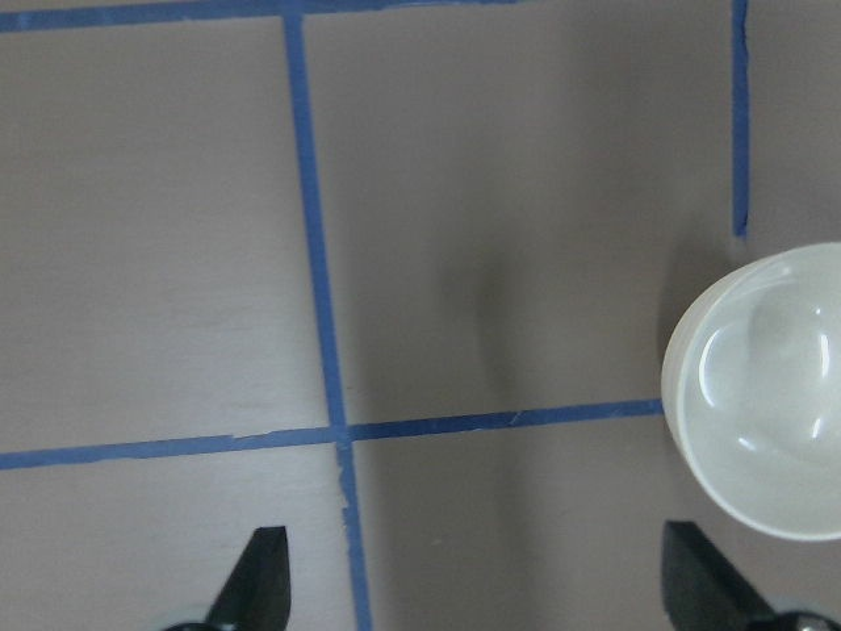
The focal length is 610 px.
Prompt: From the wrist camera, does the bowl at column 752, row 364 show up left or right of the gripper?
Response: The answer is right.

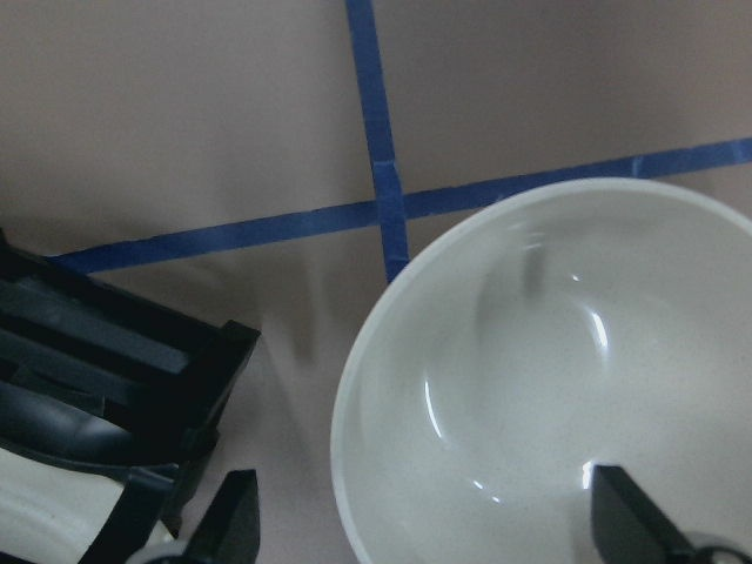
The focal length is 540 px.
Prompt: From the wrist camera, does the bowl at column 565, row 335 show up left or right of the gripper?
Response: The answer is right.

